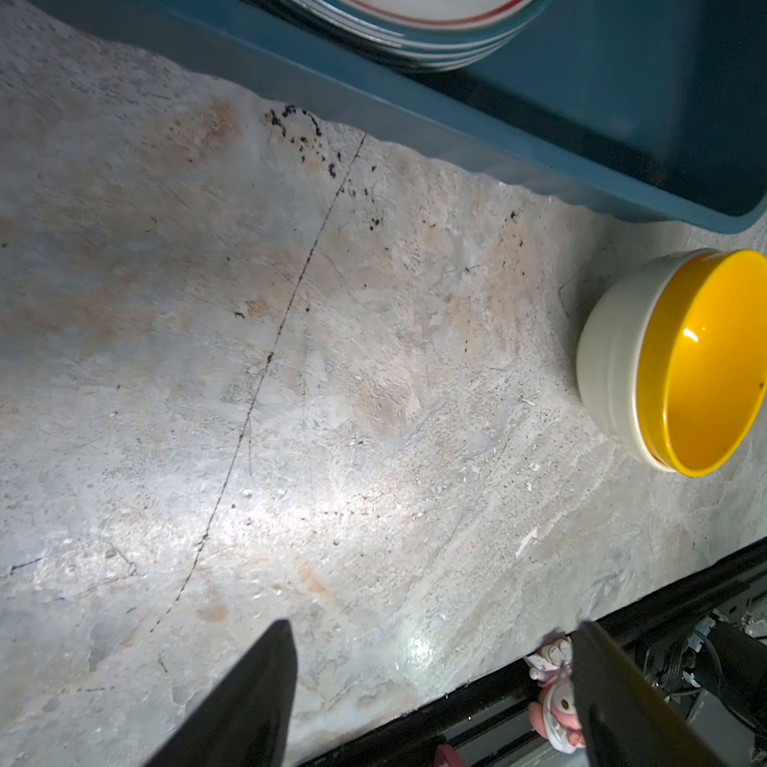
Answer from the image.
<question>What is the full left/right, up/down, forward/back move of the jaws toward the dark teal rectangular plastic bin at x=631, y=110? No need to be exact.</question>
<answer>12 cm to the right / 11 cm up / 24 cm forward</answer>
<question>Is the target, the yellow bowl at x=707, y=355, left or right of where the fingers are?</question>
<answer>right</answer>
<question>How far ahead along the tool axis is the yellow bowl from the TCP? No need to be exact.</question>
<answer>approximately 19 cm</answer>
